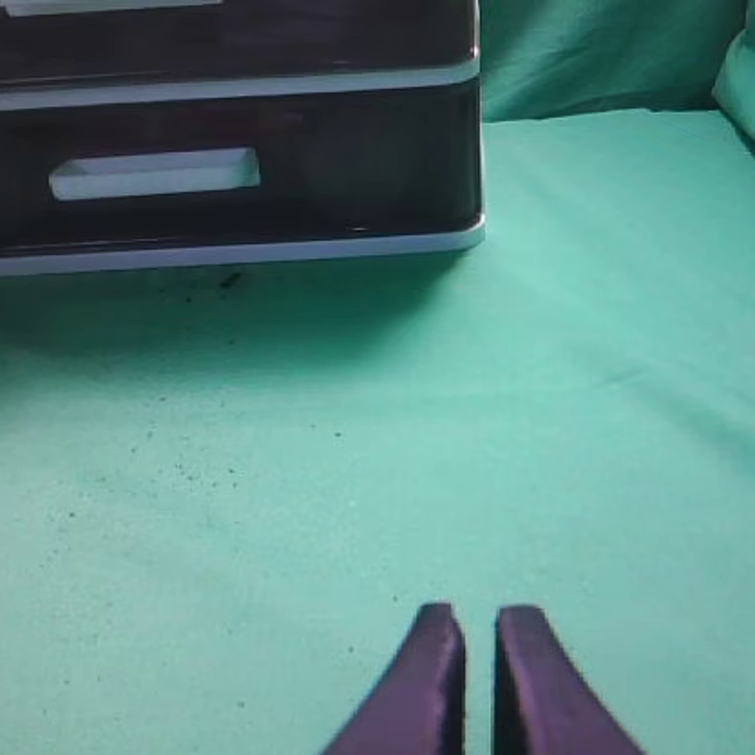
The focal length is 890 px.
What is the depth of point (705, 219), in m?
0.52
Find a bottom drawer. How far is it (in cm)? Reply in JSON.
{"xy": [185, 171], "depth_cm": 45.1}
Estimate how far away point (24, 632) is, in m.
0.31
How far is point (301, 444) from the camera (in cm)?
38.0
